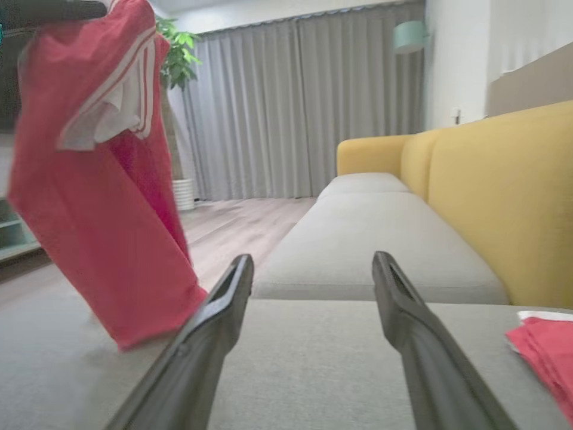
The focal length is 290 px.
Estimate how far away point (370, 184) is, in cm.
187.6
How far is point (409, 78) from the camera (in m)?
3.264
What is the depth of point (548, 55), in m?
0.983
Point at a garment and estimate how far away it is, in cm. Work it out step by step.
Pixel: (100, 197)
Edges: (73, 22), (123, 349)
Apparent size = √((123 − 73)² + (349 − 22)²) = 331 px
Actual size ≈ 33.6 cm
Depth = focal length × actual size / apparent size = 290 × 33.6 / 331 = 29.4 cm
